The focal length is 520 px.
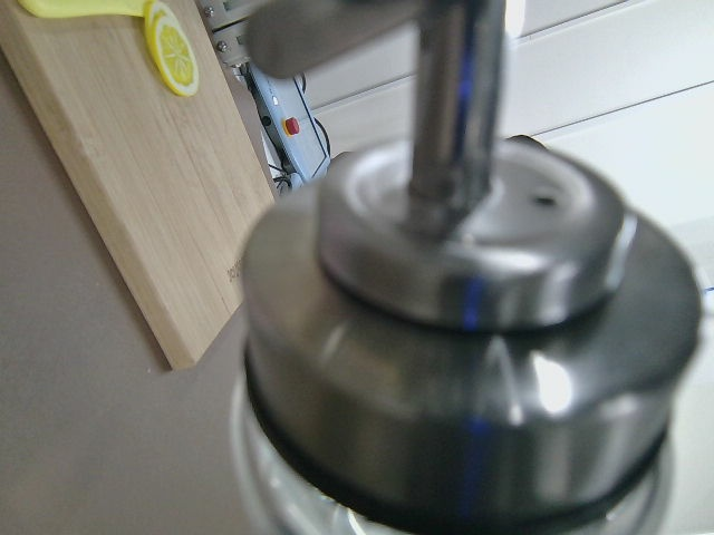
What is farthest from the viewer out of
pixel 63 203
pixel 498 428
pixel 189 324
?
pixel 189 324

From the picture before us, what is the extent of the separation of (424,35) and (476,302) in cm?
8.1

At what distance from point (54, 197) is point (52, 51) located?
0.080 meters

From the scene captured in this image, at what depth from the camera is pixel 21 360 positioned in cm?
23.1

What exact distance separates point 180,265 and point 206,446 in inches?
4.82

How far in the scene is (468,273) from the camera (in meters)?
0.164

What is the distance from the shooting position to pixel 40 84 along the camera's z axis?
0.271 meters

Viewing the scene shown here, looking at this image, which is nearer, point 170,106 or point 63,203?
point 63,203

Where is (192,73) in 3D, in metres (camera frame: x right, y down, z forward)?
(-0.133, -0.155, 0.413)

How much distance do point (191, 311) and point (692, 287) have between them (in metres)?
0.284

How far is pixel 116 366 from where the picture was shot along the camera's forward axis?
0.287 m

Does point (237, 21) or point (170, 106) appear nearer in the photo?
point (170, 106)

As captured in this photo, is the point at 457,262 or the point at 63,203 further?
the point at 63,203

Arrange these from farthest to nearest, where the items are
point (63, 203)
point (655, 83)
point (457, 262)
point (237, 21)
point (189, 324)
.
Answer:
point (655, 83)
point (237, 21)
point (189, 324)
point (63, 203)
point (457, 262)

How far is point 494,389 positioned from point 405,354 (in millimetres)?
28

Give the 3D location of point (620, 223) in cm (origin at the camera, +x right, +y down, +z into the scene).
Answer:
(10.5, -1.7, 20.6)

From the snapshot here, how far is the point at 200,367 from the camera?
361 millimetres

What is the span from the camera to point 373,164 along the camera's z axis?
8.13 inches

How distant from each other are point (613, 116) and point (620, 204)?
7.631 feet

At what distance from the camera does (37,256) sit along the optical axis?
0.254 meters

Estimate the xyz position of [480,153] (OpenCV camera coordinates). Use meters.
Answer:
(0.041, -0.038, 0.175)

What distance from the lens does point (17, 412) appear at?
0.729 ft

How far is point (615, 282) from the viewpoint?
195mm
